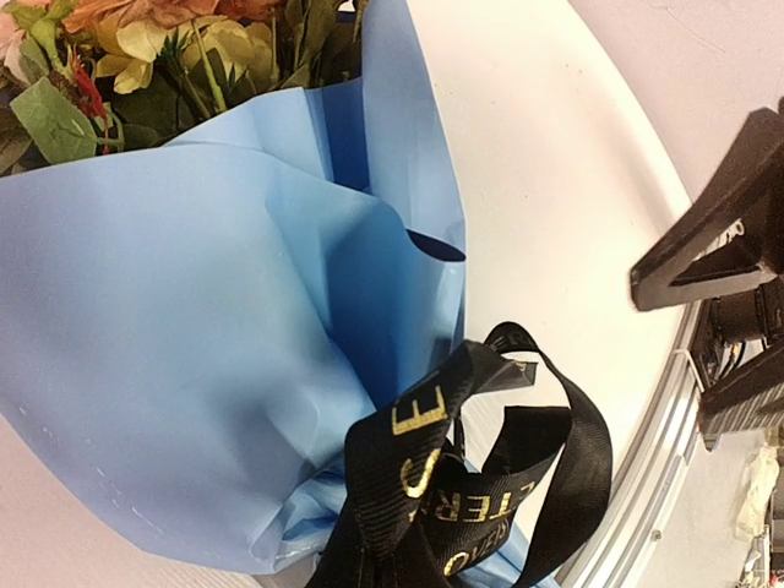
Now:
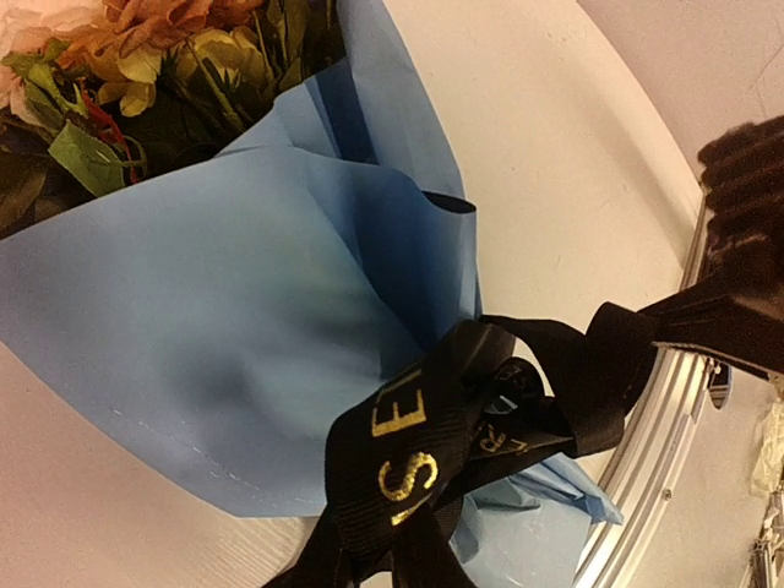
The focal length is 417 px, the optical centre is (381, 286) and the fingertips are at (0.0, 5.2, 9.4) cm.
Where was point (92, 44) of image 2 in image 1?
[96, 8]
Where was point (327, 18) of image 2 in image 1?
[354, 32]
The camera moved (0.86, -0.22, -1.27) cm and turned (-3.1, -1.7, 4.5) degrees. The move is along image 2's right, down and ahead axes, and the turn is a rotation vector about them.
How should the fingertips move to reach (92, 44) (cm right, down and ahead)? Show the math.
In image 1: (96, 8)
Lens distortion: too large to triangulate
Estimated depth ≈ 11.5 cm
Right of the camera ≈ -11.1 cm
Down from the camera ≈ -9.3 cm
Offset = (right, down, depth) - fingertips = (-11.1, -9.3, 11.5) - (0.0, 5.2, 9.4) = (-11.1, -14.5, 2.1) cm
Between the fingers? no
